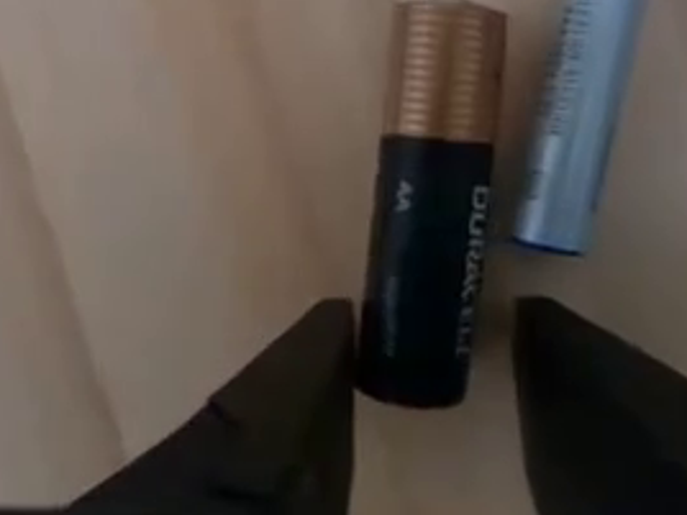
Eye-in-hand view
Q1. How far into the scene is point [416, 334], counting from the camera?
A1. It's roughly 0.088 meters from the lens.

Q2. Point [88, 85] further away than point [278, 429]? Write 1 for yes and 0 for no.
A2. 1

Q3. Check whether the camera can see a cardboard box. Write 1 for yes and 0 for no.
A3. 0

